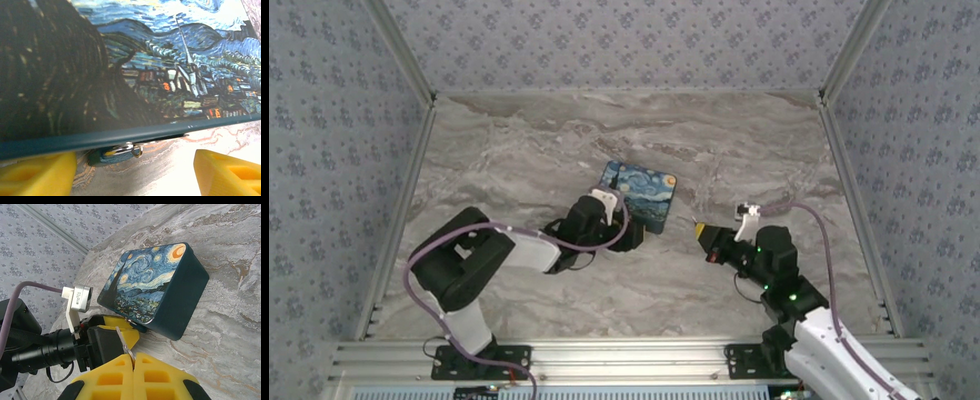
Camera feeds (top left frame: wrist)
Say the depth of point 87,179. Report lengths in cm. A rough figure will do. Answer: 10 centimetres
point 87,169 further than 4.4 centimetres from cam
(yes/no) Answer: Yes
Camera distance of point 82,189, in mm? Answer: 97 millimetres
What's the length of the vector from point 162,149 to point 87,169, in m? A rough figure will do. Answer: 0.06 metres
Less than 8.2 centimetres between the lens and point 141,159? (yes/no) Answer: No
